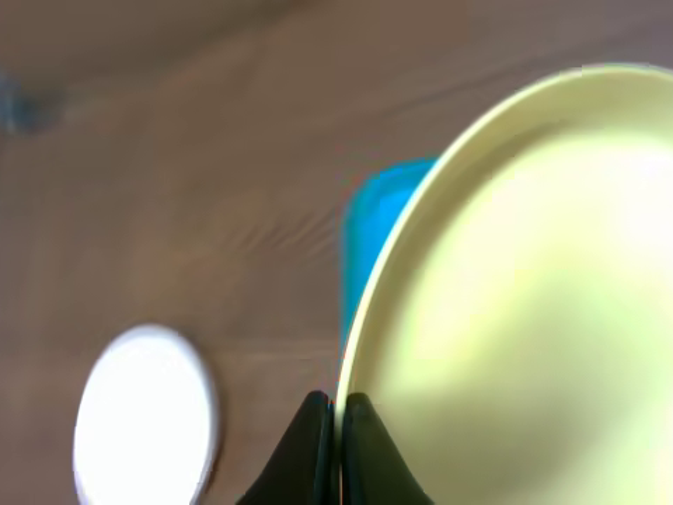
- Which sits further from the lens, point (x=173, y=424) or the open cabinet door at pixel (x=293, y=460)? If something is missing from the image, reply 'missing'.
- missing
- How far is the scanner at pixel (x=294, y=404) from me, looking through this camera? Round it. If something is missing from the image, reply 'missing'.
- missing
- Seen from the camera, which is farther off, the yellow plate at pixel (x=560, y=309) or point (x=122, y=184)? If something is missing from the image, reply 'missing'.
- Point (x=122, y=184)
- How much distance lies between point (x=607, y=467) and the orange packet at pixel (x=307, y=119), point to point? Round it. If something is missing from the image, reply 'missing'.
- missing
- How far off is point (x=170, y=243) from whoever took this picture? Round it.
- Approximately 51 centimeters
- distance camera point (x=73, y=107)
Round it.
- Approximately 67 centimeters
